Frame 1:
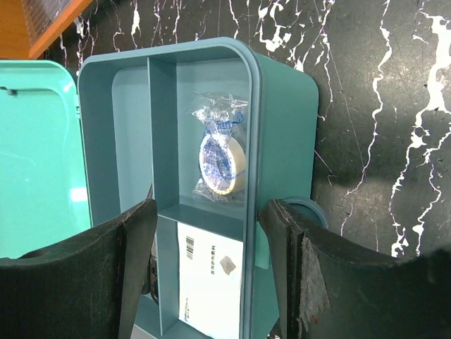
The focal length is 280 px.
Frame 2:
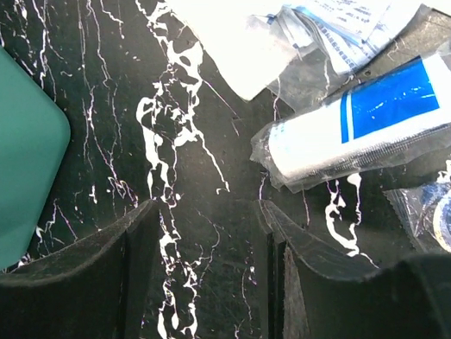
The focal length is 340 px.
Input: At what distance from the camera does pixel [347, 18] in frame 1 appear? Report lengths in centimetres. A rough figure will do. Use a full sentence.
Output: Pixel [347, 18] in frame 1 lies at roughly 22 centimetres from the camera.
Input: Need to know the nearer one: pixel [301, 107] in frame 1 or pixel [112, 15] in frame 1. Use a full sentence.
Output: Between pixel [301, 107] in frame 1 and pixel [112, 15] in frame 1, the one more in the foreground is pixel [301, 107] in frame 1.
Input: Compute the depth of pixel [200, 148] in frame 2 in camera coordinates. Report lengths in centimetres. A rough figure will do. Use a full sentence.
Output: From the look of it, pixel [200, 148] in frame 2 is 23 centimetres from the camera.
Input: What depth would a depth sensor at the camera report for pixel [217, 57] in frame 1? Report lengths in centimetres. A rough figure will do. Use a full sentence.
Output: Along the camera's viewing axis, pixel [217, 57] in frame 1 is 17 centimetres out.
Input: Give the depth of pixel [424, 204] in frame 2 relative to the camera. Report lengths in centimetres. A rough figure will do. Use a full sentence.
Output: Seen from the camera, pixel [424, 204] in frame 2 lies at a depth of 16 centimetres.
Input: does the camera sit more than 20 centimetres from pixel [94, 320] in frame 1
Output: Nope
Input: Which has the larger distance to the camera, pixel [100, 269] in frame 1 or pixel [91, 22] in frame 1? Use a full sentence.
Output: Between pixel [100, 269] in frame 1 and pixel [91, 22] in frame 1, the one lying at greater depth is pixel [91, 22] in frame 1.
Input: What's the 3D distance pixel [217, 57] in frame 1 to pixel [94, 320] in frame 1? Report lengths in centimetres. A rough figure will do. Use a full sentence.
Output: distance from pixel [217, 57] in frame 1 to pixel [94, 320] in frame 1 is roughly 15 centimetres
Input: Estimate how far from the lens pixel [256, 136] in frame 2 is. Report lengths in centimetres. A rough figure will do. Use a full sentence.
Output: The camera's distance to pixel [256, 136] in frame 2 comes out to 19 centimetres.
